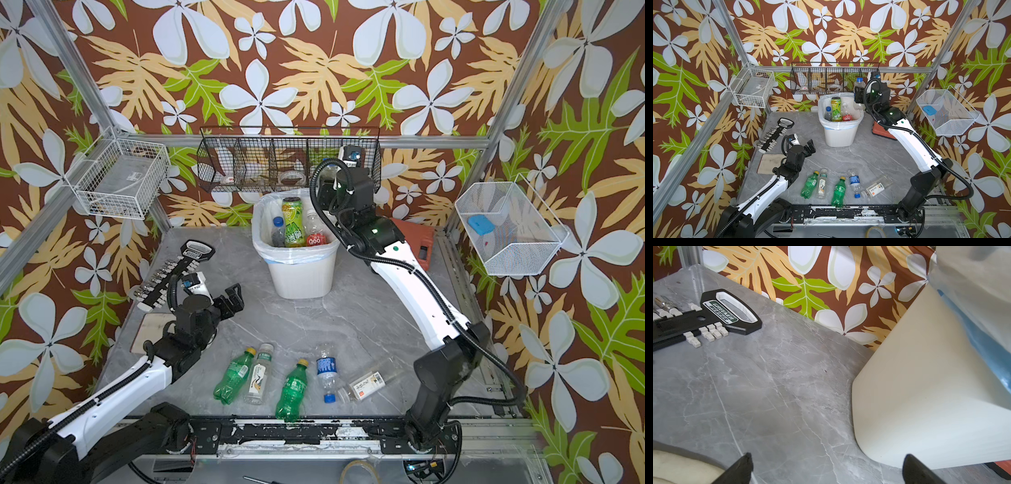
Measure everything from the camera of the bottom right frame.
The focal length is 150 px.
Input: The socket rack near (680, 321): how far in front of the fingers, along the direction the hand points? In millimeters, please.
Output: 226 mm
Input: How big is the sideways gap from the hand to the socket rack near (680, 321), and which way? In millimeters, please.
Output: left 263 mm
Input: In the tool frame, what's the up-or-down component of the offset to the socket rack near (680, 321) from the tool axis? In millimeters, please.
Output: up 50 mm
